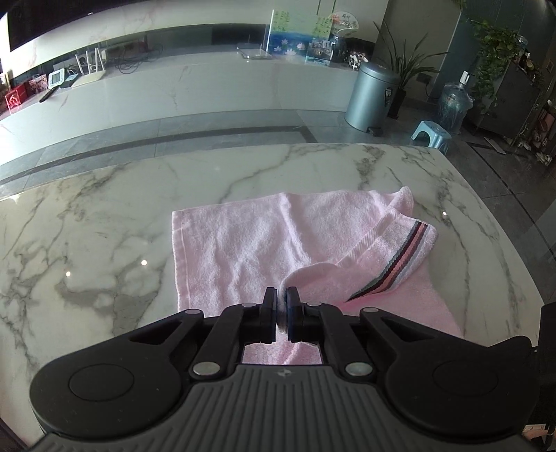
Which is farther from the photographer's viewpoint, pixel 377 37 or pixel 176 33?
pixel 377 37

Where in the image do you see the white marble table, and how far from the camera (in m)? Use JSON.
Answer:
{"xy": [87, 226], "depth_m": 0.310}

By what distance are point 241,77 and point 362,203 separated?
114.1cm

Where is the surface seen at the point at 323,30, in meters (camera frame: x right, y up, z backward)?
(0.250, 1.241, -1.216)

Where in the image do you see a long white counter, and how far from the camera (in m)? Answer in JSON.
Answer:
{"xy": [173, 87], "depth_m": 1.094}

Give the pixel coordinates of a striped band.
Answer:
(399,267)

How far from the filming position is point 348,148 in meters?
0.517

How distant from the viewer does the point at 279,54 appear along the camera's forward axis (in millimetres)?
1285

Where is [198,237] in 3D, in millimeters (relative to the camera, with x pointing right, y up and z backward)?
(-110, -5, -331)

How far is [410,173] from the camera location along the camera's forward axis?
1.655 ft

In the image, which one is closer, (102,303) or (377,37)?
(102,303)

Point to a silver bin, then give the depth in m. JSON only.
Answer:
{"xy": [371, 97], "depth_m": 1.240}

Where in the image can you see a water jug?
(454, 104)

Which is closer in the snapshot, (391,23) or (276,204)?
(276,204)

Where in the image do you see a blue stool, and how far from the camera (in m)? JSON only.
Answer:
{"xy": [431, 134], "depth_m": 1.364}

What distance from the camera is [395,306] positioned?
0.916ft

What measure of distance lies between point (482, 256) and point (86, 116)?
169.2 centimetres

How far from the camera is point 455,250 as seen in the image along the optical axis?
388 mm

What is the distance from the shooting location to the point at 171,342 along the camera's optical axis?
0.227ft

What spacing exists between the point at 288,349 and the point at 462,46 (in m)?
2.616

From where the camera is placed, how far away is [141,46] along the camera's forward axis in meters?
1.005

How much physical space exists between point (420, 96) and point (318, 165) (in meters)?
2.122

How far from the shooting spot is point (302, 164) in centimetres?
45.7
